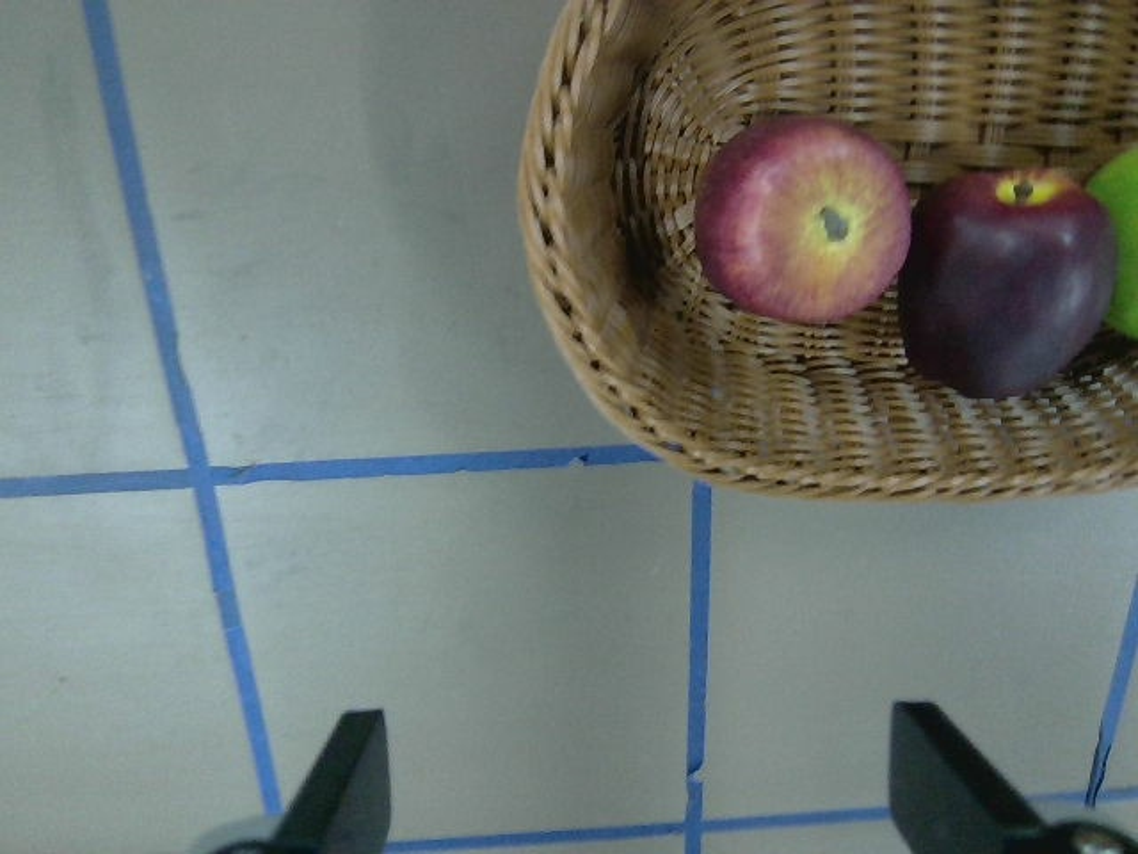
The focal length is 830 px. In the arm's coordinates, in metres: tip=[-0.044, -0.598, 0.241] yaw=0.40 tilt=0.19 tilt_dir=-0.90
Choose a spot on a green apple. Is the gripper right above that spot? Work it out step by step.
Green apple: at (1112, 185)
Spot straight below the gripper: (575, 414)
Error right in the picture ~ 0.211 m
Error up in the picture ~ 0.096 m
Picture right, in the arm's axes = (cos(yaw), sin(yaw)) = (cos(0.40), sin(0.40)) = (0.921, 0.389)
Picture up, in the arm's axes = (-sin(yaw), cos(yaw)) = (-0.389, 0.921)
Move = error right * picture right + error up * picture up = 0.211 * (0.921, 0.389) + 0.096 * (-0.389, 0.921) = (0.157, 0.170) m
Target = tip + move = (-0.044, -0.598) + (0.157, 0.170) = (0.113, -0.428) m
Length of the move = sqrt(0.157**2 + 0.170**2) = 0.231 m
Lined up (within 0.02 m)? 0.231 >= 0.02, so no
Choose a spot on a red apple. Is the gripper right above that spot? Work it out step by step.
Red apple: at (804, 196)
Spot straight below the gripper: (575, 414)
Error right in the picture ~ 0.075 m
Error up in the picture ~ 0.096 m
Picture right, in the arm's axes = (cos(yaw), sin(yaw)) = (cos(0.40), sin(0.40)) = (0.921, 0.389)
Picture up, in the arm's axes = (-sin(yaw), cos(yaw)) = (-0.389, 0.921)
Move = error right * picture right + error up * picture up = 0.075 * (0.921, 0.389) + 0.096 * (-0.389, 0.921) = (0.032, 0.118) m
Target = tip + move = (-0.044, -0.598) + (0.032, 0.118) = (-0.012, -0.480) m
Length of the move = sqrt(0.032**2 + 0.118**2) = 0.122 m
Lined up (within 0.02 m)? 0.122 >= 0.02, so no
